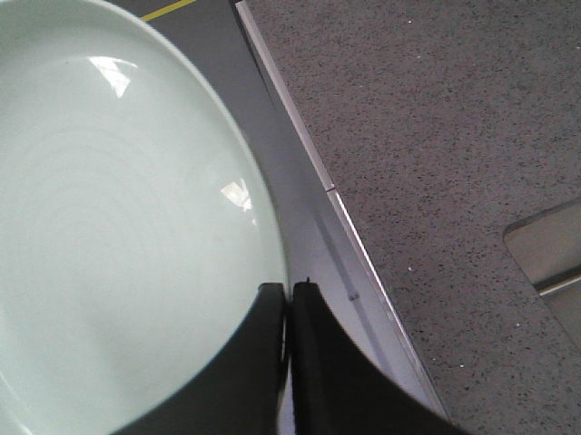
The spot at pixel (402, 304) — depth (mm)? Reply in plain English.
The distance from the camera to the spot at pixel (402, 304) is 371 millimeters.
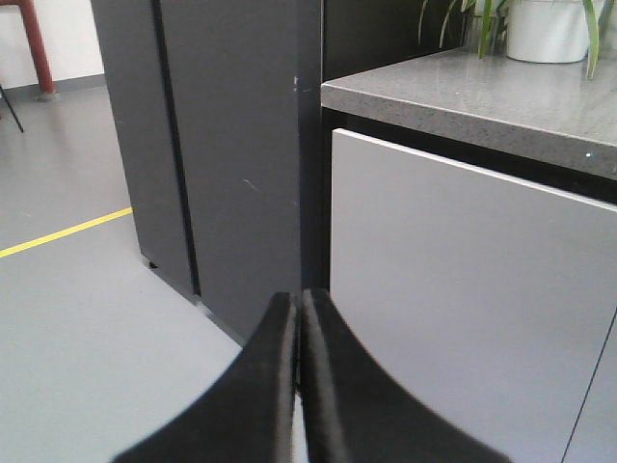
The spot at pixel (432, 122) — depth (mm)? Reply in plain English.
The distance from the camera to the spot at pixel (432, 122) is 668 millimeters.
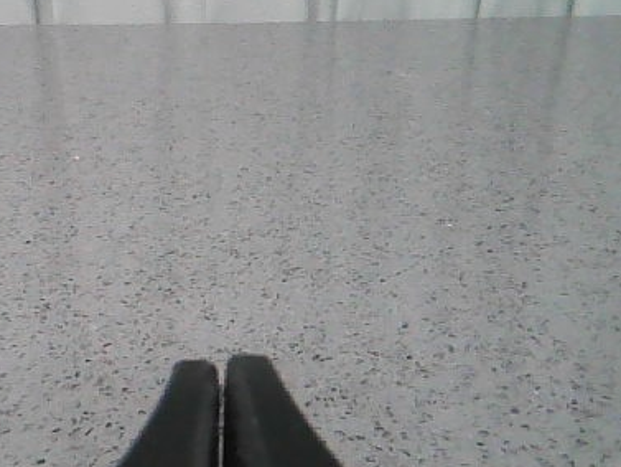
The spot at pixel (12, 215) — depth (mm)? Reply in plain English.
The distance from the camera to the spot at pixel (12, 215) is 374 millimeters.
